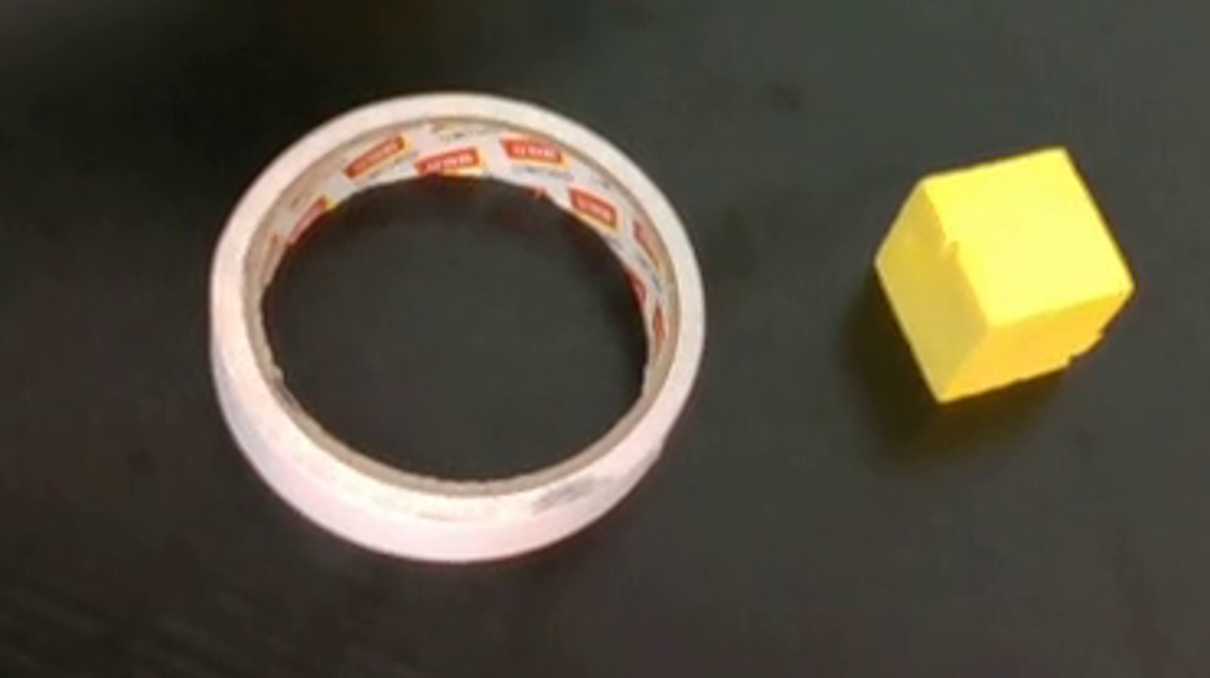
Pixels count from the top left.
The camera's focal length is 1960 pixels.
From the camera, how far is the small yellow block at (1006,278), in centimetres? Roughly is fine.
~38 cm

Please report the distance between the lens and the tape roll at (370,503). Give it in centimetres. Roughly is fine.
~34 cm

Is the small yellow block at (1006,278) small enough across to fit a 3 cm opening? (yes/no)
No

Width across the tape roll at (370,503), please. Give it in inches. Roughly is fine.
~3 in

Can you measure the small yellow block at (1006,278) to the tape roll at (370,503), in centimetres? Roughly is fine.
~13 cm

